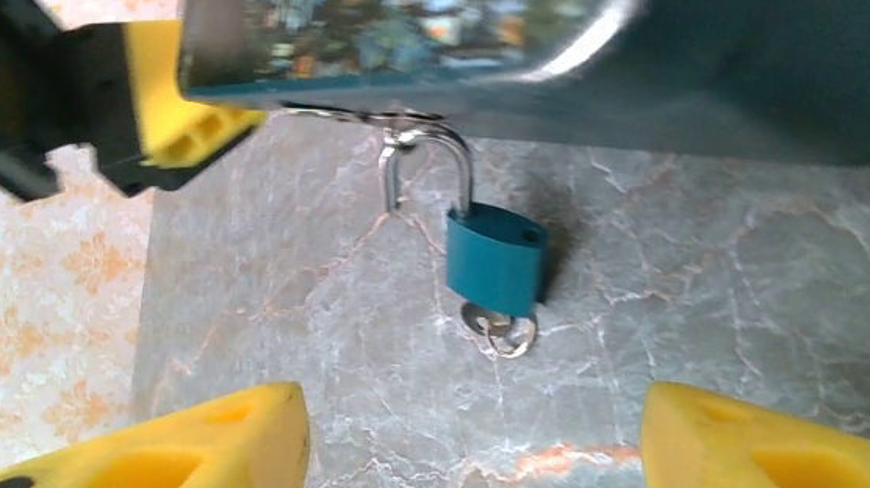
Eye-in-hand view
Query: how far forward along the gripper's pointing direction is the small pale metal key at (506, 330) relative to the finger tips
Result: 6.2 centimeters
Query: What's the approach distance from the fingertips to the tiny teal metal padlock at (495, 257)?
Result: 5.1 centimeters
Query: Give the lateral move that would center the gripper on the tiny teal metal padlock at (495, 257).
Result: right by 0.5 centimeters
Query: Is the arm lined up on the small pale metal key at (506, 330), give or take 2.6 centimeters? Write 1 for yes and 0 for no.
Result: 0
